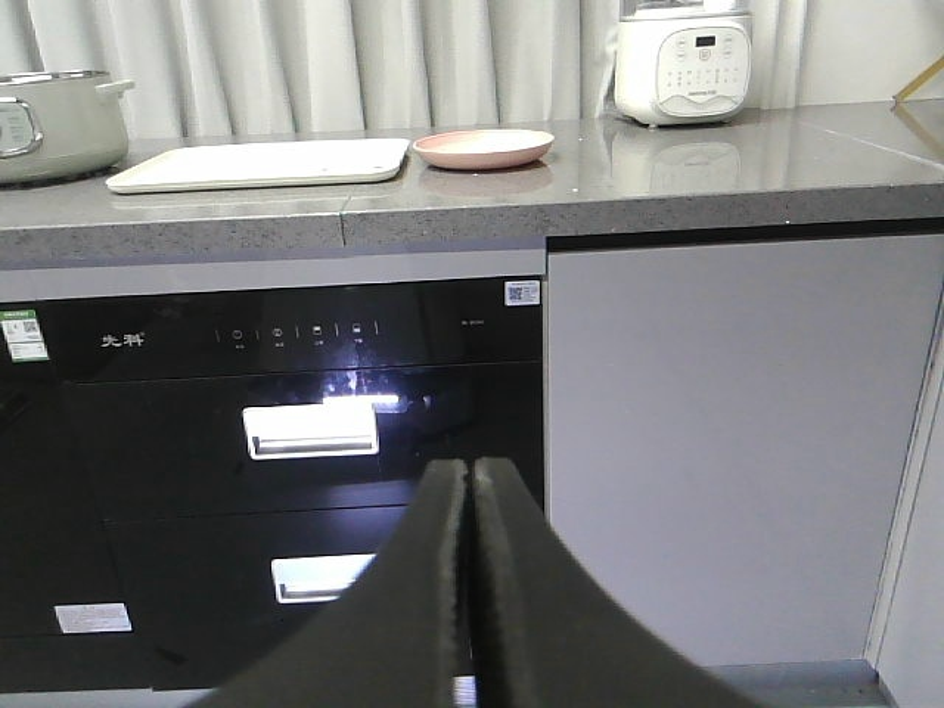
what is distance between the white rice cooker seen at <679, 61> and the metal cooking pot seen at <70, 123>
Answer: 89.6 centimeters
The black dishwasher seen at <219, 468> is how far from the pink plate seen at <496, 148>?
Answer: 59.4 centimeters
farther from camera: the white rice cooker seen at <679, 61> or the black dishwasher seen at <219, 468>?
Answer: the white rice cooker
